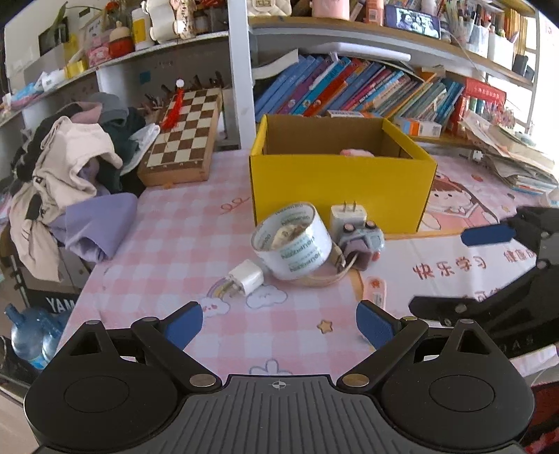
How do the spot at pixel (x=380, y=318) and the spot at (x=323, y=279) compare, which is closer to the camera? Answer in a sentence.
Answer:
The spot at pixel (x=380, y=318) is nearer the lens.
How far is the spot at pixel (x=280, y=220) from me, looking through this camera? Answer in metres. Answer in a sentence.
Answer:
The spot at pixel (x=280, y=220) sits about 0.324 m away.
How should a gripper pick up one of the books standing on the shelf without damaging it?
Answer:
Grip the spine gently and pull straight out
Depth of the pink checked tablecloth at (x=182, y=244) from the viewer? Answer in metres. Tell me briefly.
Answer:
Somewhere near 0.359 m.
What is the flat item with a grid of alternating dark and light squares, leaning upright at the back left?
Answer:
A checkerboard
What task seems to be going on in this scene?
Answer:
A gripper seems to be sorting small items on a table into an open container.
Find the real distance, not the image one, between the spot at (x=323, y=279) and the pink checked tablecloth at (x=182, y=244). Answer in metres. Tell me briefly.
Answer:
Estimated: 0.207 m.
